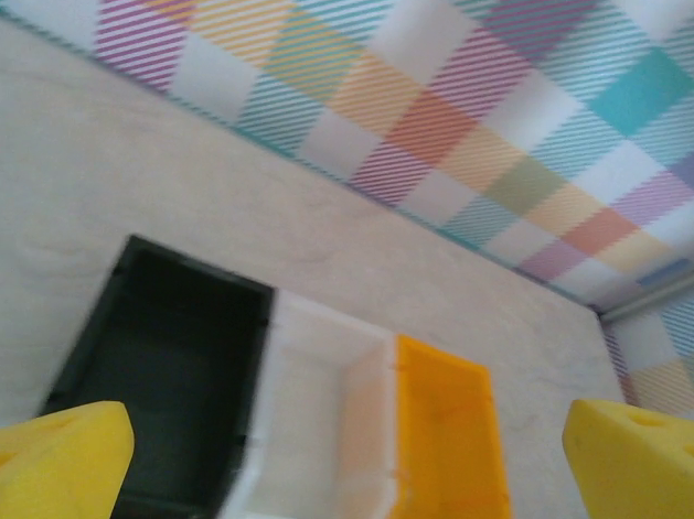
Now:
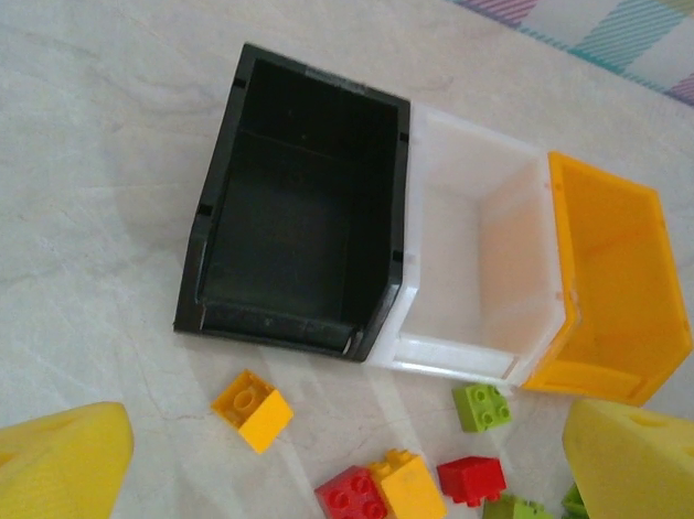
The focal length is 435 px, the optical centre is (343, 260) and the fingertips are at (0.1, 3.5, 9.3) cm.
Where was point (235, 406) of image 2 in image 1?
out of view
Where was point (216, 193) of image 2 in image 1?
[72, 380]
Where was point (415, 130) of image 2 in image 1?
[276, 316]
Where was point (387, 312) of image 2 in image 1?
[226, 495]
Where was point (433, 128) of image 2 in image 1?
[293, 313]
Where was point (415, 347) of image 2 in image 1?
out of view
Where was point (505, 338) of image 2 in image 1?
[349, 512]
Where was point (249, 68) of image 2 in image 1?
[131, 258]
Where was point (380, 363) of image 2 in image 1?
out of view
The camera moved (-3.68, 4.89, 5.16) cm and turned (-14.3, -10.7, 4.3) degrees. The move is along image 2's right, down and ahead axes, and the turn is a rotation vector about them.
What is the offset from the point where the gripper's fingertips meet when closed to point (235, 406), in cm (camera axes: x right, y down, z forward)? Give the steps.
In image 1: out of view, so can't triangulate
Depth by eye ≈ 25.9 cm
Right of the camera = (x − centre x) × depth ÷ focal length = (235 − 343) × 25.9 ÷ 435 = -6.4 cm
Down from the camera = (y − centre y) × depth ÷ focal length = (406 − 260) × 25.9 ÷ 435 = 8.7 cm
Offset = (right, down, depth) − fingertips = (-6.4, 8.7, 25.9) − (0.1, 3.5, 9.3) = (-6.5, 5.2, 16.6) cm
Between the fingers? no
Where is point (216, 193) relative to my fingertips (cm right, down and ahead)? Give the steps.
In image 1: (72, 380)
Lens distortion: small
Without the rotation = (72, 380) rotated by (14.3, 10.7, -4.3) degrees = (186, 278)
Shift in y = 278 − 193 = 85 px
Pixels from centre = 278 − 260 = 18 px
Depth = (focal length × move down − pixels from centre × move ahead) ÷ shift = (435 × 4.89 − 18 × 5.16) ÷ 85 = (2127.15 − 92.88) ÷ 85 = 2034.27 ÷ 85 = 23.9 cm
Right of the camera = (x − centre x) × depth ÷ focal length = (216 − 343) × 23.9 ÷ 435 = -7.0 cm
Down from the camera = (y − centre y) × depth ÷ focal length = (193 − 260) × 23.9 ÷ 435 = -3.7 cm
Offset = (right, down, depth) − fingertips = (-7.0, -3.7, 23.9) − (0.1, 3.5, 9.3) = (-7.1, -7.2, 14.6) cm
Between the fingers? no
